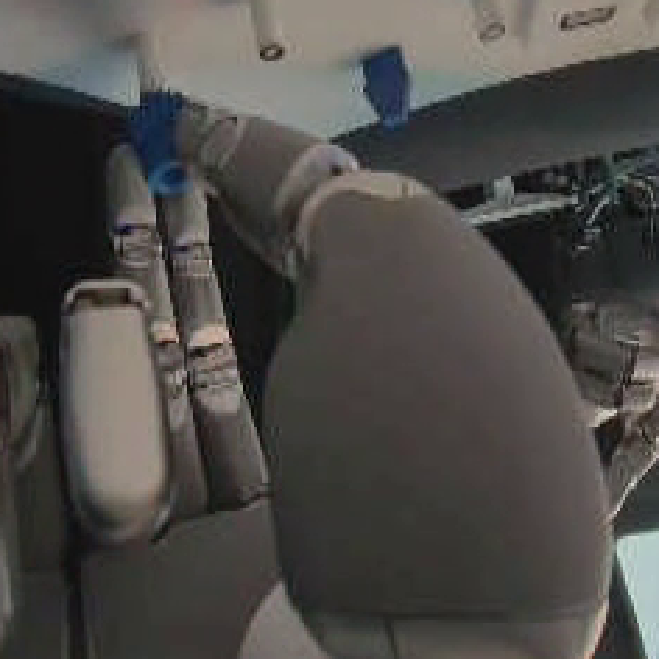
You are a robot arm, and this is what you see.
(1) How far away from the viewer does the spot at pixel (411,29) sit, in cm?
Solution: 13.1 centimetres
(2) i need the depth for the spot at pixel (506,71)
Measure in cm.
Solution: 17.7 centimetres
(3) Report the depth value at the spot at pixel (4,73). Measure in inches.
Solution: 3.3 inches
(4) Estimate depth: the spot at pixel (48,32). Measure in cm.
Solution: 7.8 centimetres
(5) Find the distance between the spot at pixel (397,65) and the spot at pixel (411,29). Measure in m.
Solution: 0.015 metres
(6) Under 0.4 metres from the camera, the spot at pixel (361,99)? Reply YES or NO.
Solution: YES
